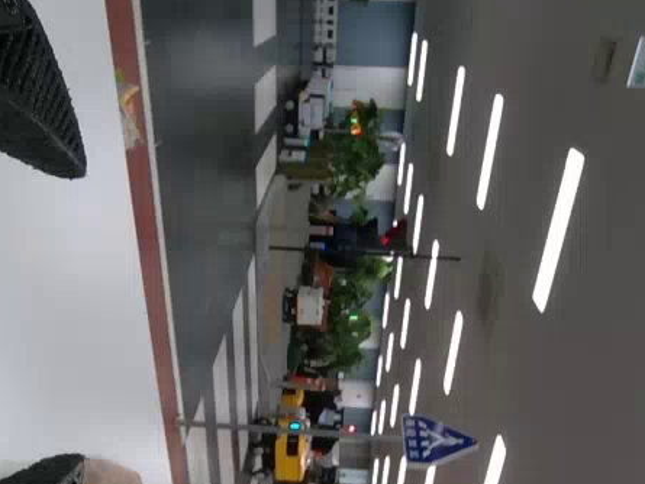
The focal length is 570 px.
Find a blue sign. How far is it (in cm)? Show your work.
Location: (431, 442)
Edges: (403, 441), (476, 441)
Span in pixels = 476 - 403 = 73 px
Actual span ≈ 48.5 cm
Distance from the camera = focal length × actual span / span in pixels = 570 × 48.5 / 73 = 378.7 cm
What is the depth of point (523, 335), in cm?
502.4
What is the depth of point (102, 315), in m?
0.575
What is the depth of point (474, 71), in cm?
735.9
